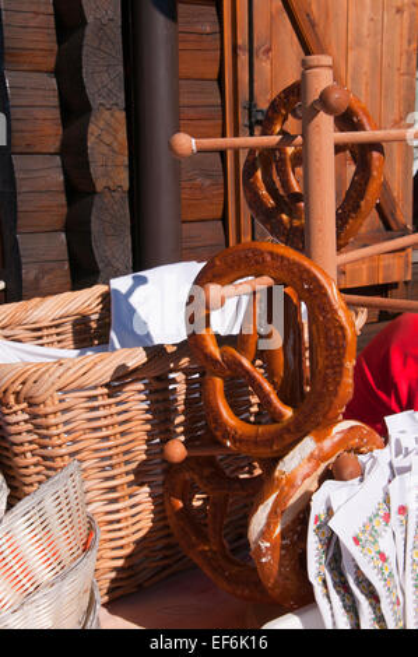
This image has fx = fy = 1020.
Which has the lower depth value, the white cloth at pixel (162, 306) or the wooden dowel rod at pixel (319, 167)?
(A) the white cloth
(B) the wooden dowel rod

(B)

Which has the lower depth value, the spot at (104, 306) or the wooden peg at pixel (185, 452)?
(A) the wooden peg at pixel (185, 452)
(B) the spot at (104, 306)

(A)

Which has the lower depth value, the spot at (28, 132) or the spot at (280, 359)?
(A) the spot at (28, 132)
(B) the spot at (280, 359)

(B)

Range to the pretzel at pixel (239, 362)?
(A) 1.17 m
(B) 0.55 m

(A)

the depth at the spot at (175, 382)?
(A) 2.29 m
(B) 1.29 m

(B)

